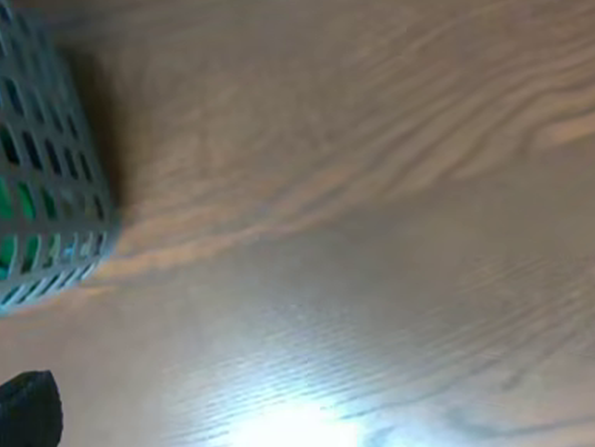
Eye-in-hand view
By my estimate, pixel 445,42 is 40cm from the camera.
Pixel 518,328 has a depth from the camera of 39cm.
The distance between the lens and pixel 329,122 is 42cm.
The 3D distance between pixel 513,178 and pixel 329,122 comes to 16cm.
The real-world distance between pixel 518,328 and pixel 368,283 is approximately 13cm.
Pixel 368,283 sits 41cm from the camera.
Pixel 445,42 and pixel 311,36 sit about 11cm from each other.
From where the picture was taken, pixel 513,178 is about 39cm away.
